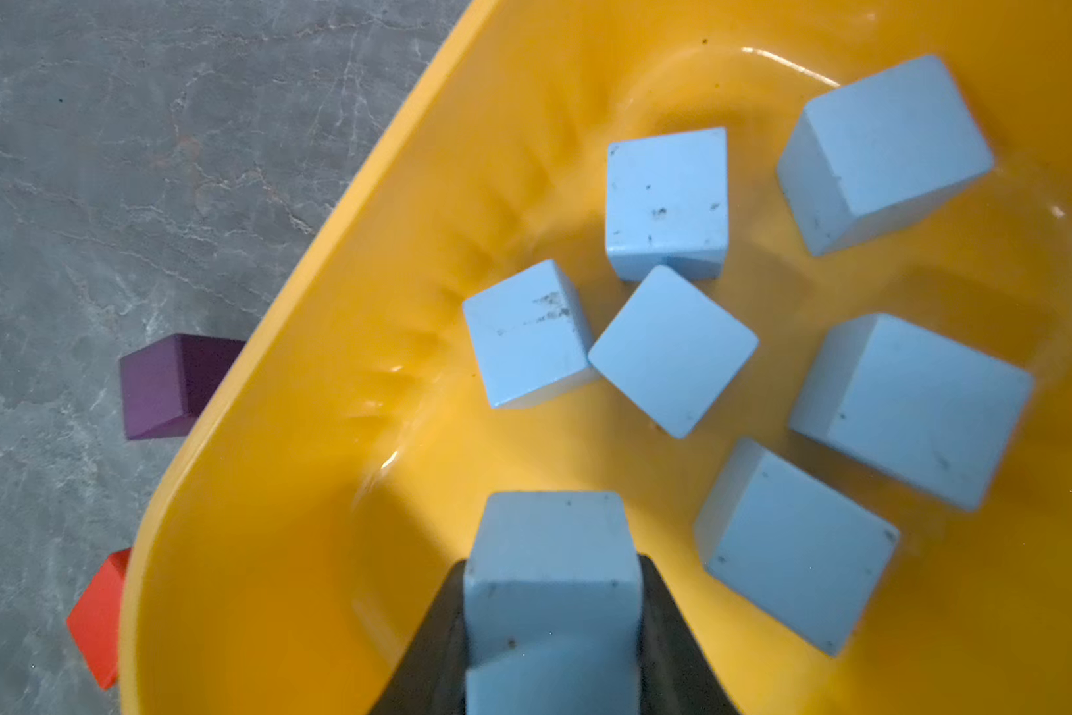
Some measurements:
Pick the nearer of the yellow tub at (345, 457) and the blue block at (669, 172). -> I'd say the blue block.
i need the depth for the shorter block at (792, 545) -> Roughly 9.7 centimeters.
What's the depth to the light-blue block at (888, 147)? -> The camera is 10.0 centimeters from the light-blue block at (888, 147).
